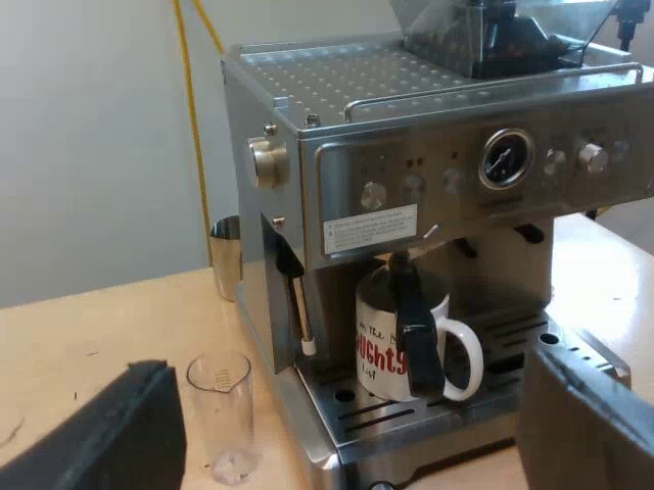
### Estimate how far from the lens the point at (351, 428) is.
The point at (351, 428) sits about 52.7 cm away.

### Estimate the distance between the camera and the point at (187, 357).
69.9 cm, roughly.

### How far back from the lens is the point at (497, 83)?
I'd say 43.5 cm.

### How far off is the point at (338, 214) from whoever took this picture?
I'd estimate 40.9 cm.

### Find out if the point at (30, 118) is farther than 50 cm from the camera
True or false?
True.

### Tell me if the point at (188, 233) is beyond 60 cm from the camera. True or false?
True.

